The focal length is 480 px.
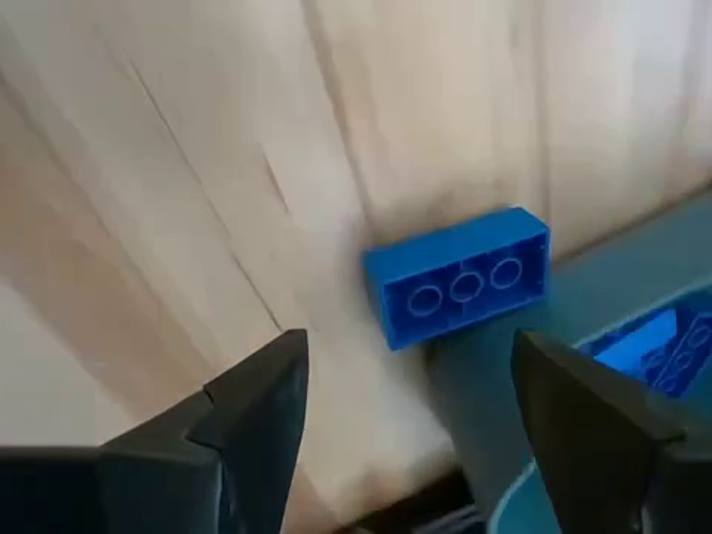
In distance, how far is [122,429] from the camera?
0.188 m

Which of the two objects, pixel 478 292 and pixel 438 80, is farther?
pixel 478 292

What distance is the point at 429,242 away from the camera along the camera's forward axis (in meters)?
0.171

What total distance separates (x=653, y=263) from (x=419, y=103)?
107 millimetres

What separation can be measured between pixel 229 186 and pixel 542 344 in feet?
0.335

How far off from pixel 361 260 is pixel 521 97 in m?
0.078

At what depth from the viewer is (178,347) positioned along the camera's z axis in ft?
0.574

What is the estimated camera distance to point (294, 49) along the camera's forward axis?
134 mm

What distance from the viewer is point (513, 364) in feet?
0.329

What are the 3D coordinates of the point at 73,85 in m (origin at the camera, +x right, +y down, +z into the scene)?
(-0.072, -0.046, 0.123)

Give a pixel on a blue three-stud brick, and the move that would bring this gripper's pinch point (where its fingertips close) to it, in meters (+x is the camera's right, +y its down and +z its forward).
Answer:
(457, 278), offset (0.023, -0.015, 0.057)

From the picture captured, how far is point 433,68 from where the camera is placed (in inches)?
5.80

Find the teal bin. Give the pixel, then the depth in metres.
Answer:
[684, 254], 0.175 metres

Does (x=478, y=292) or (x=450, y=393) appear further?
(x=450, y=393)

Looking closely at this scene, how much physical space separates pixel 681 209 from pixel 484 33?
0.122 meters

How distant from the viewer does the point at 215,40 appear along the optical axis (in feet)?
0.416

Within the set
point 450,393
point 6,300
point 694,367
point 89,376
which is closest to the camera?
point 6,300

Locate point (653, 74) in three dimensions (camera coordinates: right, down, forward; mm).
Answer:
(107, -69, 171)

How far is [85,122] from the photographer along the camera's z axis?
12.8cm
